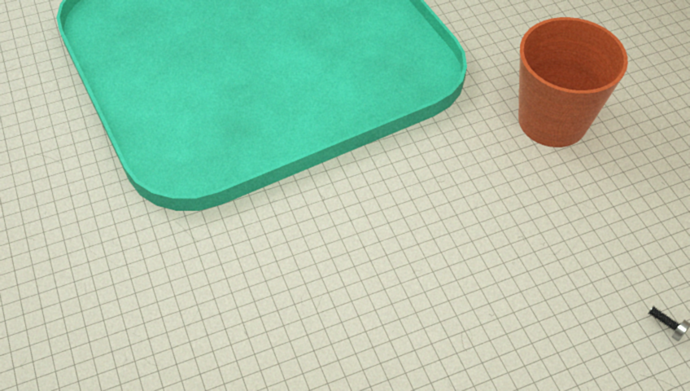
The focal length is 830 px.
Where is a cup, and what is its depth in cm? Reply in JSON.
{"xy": [569, 67], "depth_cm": 68.1}
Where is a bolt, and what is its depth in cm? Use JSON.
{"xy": [670, 323], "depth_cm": 57.2}
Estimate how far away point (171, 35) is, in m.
0.747
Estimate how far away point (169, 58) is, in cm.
73.0
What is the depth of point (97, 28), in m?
0.752
